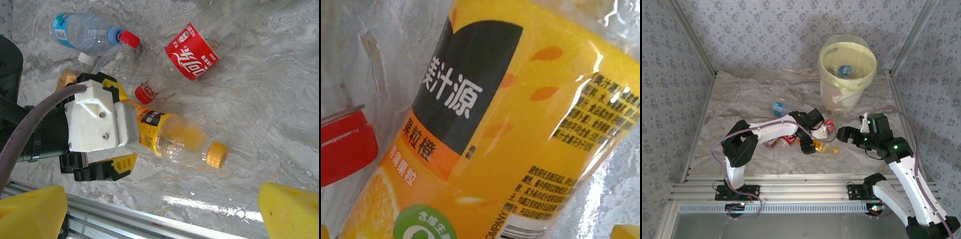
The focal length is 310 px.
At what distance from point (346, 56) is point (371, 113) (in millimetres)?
25

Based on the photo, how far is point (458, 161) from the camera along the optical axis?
0.227 feet

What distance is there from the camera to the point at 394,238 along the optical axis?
0.242ft

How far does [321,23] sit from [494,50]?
9.1 cm

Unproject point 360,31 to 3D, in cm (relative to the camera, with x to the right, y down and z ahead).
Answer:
(-4.9, -3.6, 12.1)

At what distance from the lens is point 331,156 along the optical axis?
0.088m

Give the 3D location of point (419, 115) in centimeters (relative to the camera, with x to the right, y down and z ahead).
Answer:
(-1.5, -0.1, 7.6)

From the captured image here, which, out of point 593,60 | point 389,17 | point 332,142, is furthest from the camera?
point 389,17

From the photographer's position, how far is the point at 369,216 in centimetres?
7.7

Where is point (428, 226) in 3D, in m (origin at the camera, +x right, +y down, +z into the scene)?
(-0.013, 0.026, 0.072)

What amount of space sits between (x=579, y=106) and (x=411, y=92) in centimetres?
8.0

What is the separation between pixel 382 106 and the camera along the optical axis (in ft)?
0.418

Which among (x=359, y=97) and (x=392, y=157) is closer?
(x=392, y=157)

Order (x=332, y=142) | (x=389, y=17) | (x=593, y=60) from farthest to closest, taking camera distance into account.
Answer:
(x=389, y=17), (x=332, y=142), (x=593, y=60)

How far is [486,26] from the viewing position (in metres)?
0.066

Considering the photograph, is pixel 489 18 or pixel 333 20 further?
pixel 333 20

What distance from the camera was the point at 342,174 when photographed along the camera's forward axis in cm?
9.0

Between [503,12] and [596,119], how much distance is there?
0.030 meters

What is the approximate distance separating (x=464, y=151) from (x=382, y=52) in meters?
0.074

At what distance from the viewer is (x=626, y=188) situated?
13.4 cm

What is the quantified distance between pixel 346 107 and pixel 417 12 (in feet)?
0.163

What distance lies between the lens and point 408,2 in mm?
119

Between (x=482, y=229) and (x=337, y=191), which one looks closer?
(x=482, y=229)
